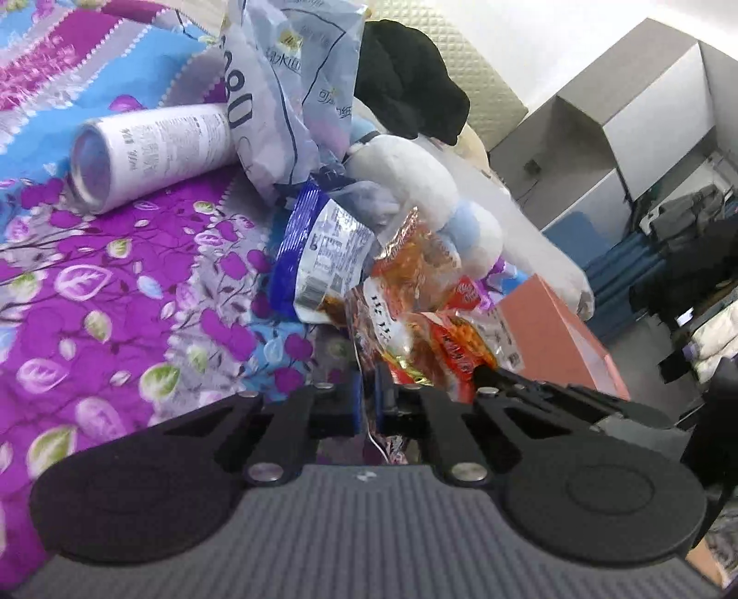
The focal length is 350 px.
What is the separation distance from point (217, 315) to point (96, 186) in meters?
0.11

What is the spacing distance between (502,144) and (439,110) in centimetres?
144.5

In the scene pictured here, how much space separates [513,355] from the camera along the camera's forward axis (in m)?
0.34

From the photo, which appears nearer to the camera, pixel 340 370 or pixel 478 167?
pixel 340 370

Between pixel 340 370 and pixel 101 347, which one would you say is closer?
pixel 101 347

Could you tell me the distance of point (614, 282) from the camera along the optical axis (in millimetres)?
2112

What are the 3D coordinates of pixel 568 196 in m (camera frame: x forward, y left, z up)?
(1.862, -1.274, 0.587)

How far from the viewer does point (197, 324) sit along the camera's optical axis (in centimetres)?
17.2

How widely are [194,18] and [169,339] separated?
431 mm

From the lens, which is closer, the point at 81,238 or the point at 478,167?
the point at 81,238

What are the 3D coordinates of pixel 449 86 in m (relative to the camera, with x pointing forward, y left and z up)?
(0.741, -0.205, 0.507)

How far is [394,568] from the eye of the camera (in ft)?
0.12

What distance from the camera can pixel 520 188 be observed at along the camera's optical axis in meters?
2.15

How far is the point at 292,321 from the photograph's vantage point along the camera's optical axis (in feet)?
0.77

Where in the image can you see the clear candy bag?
(379, 322)

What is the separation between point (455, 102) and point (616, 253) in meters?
2.19

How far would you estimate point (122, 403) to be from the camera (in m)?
0.11

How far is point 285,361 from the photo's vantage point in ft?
0.69
